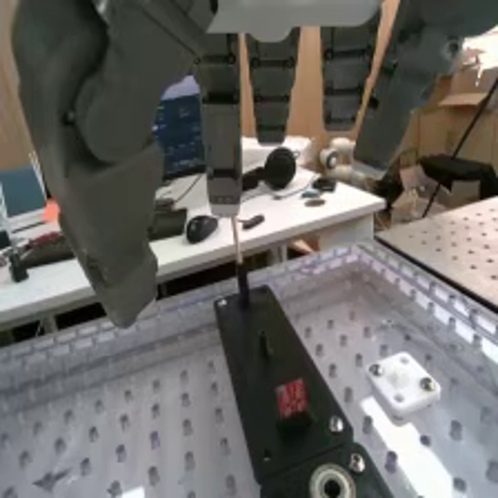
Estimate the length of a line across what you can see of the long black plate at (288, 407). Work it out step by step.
Real span ≈ 6.8 cm
Edges: (244, 432), (326, 386)
Span in the image = sqrt((326 - 244)^2 + (432 - 386)^2) = 94 px
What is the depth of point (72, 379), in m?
0.30
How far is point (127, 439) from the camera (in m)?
0.24
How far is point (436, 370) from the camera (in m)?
0.24
